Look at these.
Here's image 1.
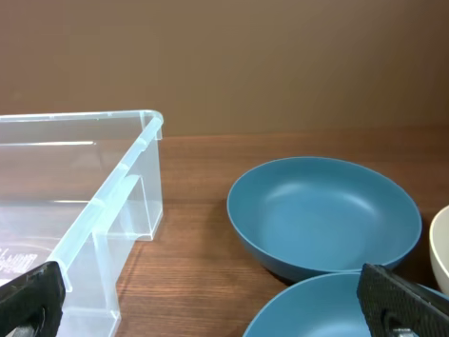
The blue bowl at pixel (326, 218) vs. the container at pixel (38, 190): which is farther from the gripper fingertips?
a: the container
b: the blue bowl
a
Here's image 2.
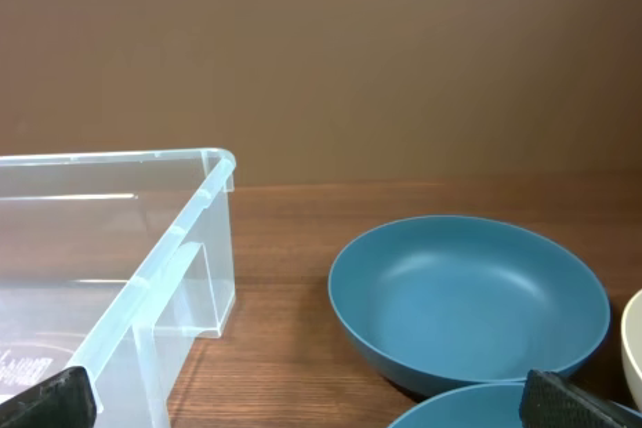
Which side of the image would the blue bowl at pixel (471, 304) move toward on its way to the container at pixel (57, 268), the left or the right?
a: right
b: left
b
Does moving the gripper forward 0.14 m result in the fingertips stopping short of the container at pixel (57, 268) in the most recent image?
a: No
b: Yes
b
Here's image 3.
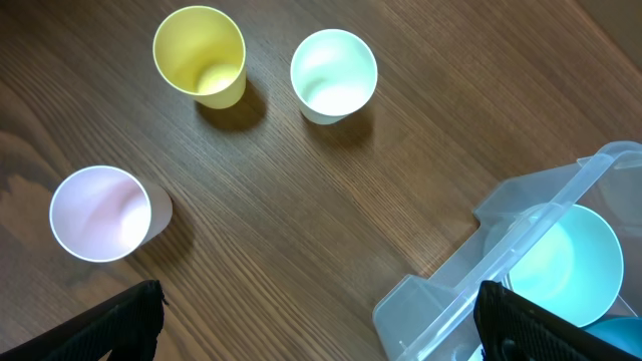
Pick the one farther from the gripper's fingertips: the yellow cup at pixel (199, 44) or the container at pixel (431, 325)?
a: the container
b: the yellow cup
b
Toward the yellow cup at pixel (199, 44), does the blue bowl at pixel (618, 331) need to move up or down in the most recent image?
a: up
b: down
a
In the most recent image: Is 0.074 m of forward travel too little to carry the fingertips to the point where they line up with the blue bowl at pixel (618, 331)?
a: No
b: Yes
b
